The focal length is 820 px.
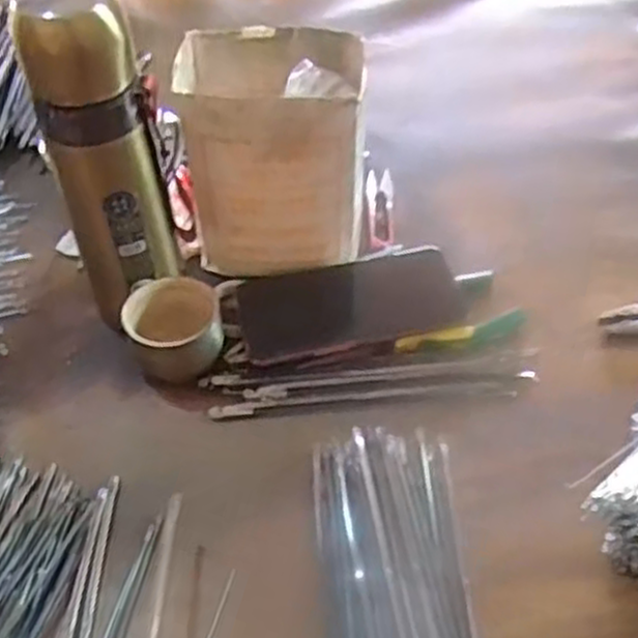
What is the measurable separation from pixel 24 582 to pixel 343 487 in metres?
0.186

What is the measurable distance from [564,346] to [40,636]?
0.376 metres

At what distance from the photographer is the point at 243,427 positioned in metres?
0.529

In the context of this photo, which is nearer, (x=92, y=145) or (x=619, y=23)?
(x=92, y=145)

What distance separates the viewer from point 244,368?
556 millimetres

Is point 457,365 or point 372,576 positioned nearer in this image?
point 372,576

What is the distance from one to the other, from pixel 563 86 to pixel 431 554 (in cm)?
50.4

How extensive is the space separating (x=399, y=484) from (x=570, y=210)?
0.954 feet

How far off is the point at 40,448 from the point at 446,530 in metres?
0.262

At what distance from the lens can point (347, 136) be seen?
521 millimetres

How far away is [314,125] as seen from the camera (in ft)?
1.682

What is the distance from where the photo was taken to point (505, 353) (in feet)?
1.853

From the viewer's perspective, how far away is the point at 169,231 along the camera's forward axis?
0.559 metres

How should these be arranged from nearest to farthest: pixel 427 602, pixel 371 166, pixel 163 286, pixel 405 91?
1. pixel 427 602
2. pixel 163 286
3. pixel 371 166
4. pixel 405 91

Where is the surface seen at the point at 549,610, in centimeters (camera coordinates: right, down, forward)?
(12.5, 15.8, 44.1)

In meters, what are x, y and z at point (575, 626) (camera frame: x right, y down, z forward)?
(0.138, 0.165, 0.437)

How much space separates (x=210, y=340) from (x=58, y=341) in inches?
4.91

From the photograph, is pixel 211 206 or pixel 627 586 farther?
pixel 211 206

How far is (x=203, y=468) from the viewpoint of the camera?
0.507 meters

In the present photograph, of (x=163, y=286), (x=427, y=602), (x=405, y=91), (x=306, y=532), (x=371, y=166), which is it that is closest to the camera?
(x=427, y=602)

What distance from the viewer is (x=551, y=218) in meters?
0.648

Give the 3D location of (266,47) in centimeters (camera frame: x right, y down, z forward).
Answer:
(-3.7, -19.0, 57.7)

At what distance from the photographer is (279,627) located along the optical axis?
0.439 meters
